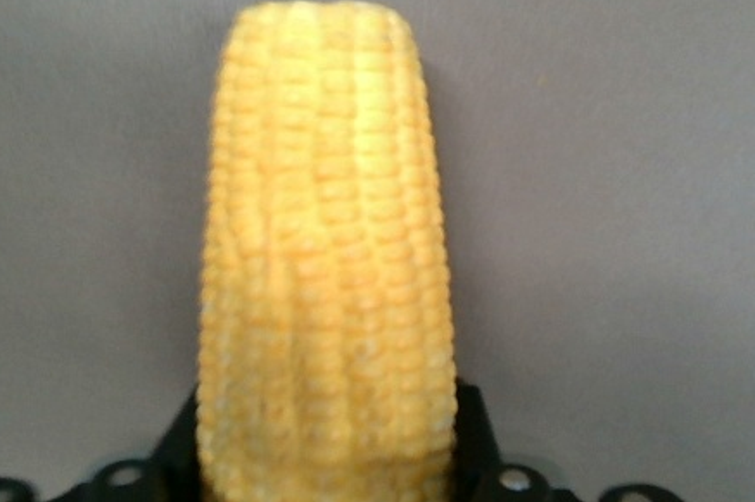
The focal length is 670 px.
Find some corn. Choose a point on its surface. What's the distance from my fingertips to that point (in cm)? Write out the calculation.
Where the fingertips would meet: at (342, 419), depth: about 16.4 cm
Corn: at (325, 354), depth: about 11.4 cm
Ahead = object depth - fingertip depth = 11.4 - 16.4 = -5.0 cm
Right of the fingertips: about 0.1 cm
Down from the fingertips: about -2.9 cm
Total distance = sqrt(ahead^2 + right^2 + down^2) = sqrt((-5.0)^2 + 0.1^2 + (-2.9)^2) = 5.8 cm
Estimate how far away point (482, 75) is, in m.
0.149
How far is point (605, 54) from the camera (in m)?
0.148
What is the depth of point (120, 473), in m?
0.115
